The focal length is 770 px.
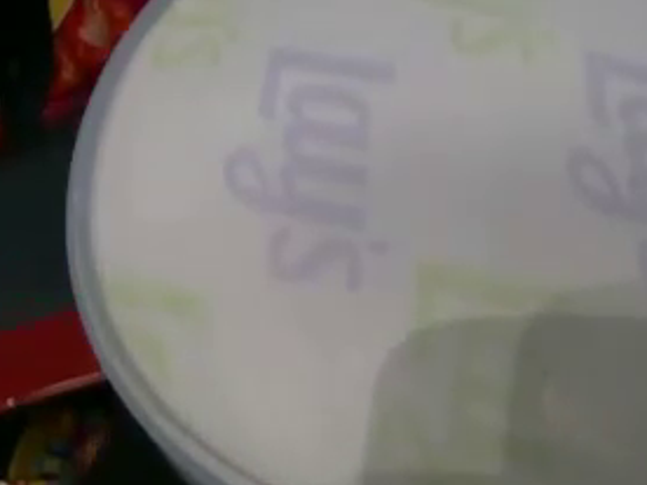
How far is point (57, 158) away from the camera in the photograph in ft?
1.522

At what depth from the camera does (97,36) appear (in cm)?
46.3

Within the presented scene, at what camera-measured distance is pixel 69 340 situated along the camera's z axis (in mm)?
357

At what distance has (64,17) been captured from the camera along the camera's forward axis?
470 mm

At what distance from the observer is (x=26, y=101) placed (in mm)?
515
